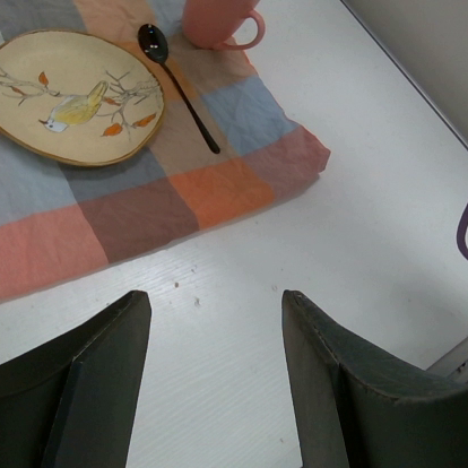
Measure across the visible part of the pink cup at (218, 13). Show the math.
Actual span ~ 9.4 cm
Endpoints: (183, 14), (255, 12)
Span in the image = sqrt((255 - 183)**2 + (14 - 12)**2) = 72 px
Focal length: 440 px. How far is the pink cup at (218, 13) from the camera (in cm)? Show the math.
Depth = focal length * actual span / span in the image = 440 * 9.4 / 72 = 57.4 cm
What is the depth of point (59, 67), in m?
0.514
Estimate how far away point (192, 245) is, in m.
0.475
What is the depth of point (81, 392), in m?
0.083
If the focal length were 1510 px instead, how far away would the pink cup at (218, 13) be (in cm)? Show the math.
Depth = focal length * actual span / span in the image = 1510 * 9.4 / 72 = 197.1 cm
